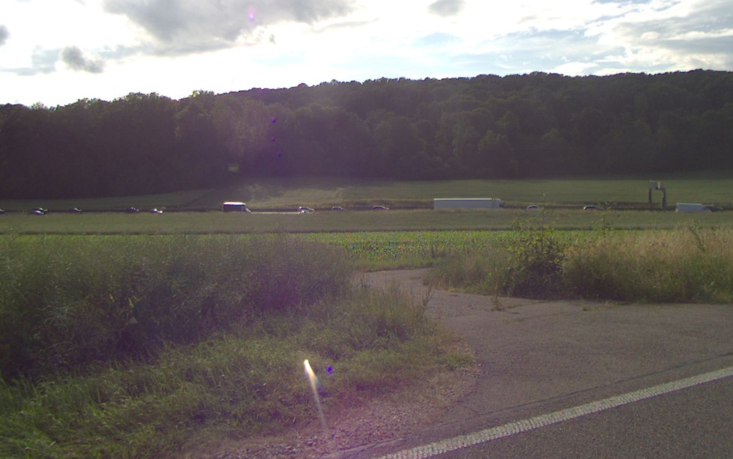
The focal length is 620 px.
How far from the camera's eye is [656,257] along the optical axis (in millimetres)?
12744

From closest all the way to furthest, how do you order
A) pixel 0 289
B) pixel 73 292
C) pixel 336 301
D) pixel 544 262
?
1. pixel 0 289
2. pixel 73 292
3. pixel 336 301
4. pixel 544 262

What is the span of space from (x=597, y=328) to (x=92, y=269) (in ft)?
18.4

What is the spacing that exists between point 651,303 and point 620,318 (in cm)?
172

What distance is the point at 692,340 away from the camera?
6894 mm

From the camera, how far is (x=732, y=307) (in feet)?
30.5

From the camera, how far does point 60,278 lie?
17.5 ft

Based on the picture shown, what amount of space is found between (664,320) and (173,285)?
5.92m

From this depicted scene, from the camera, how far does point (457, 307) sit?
10.1 metres

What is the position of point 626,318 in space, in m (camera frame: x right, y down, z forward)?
(3.22, 1.06, 8.42)

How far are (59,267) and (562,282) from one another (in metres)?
9.57

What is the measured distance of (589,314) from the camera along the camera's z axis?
29.3ft

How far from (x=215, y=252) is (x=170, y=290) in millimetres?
1039

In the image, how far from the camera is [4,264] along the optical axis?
15.1 ft

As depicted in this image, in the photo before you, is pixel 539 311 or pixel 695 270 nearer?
pixel 539 311

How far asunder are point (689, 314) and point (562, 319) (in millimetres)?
1668

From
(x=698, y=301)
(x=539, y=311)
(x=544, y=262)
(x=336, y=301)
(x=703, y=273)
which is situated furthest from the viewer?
(x=544, y=262)

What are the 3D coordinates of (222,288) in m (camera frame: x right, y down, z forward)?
(-1.61, 0.63, 6.78)

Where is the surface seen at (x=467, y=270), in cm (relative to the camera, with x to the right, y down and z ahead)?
(232, 92, 1518)

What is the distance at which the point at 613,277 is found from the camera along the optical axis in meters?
11.9

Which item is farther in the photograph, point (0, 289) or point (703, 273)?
point (703, 273)

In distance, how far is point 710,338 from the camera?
7045 millimetres
